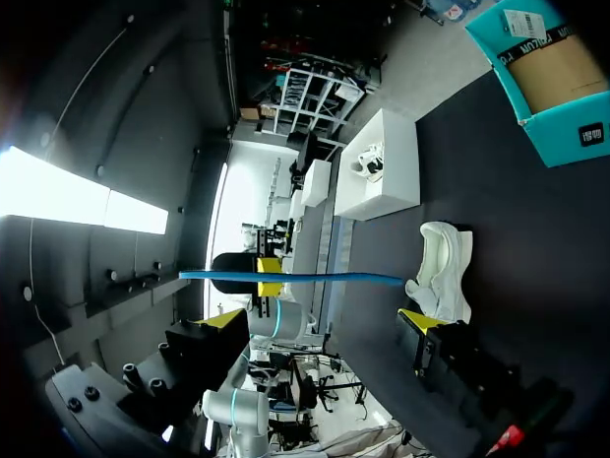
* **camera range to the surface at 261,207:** 4.76 metres
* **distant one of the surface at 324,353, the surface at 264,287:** The surface at 324,353
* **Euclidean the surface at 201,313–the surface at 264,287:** 5.32 metres
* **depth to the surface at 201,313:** 4.42 metres
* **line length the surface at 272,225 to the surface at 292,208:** 1.69 metres
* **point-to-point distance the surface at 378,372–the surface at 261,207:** 4.50 metres
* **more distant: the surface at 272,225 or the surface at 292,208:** The surface at 272,225
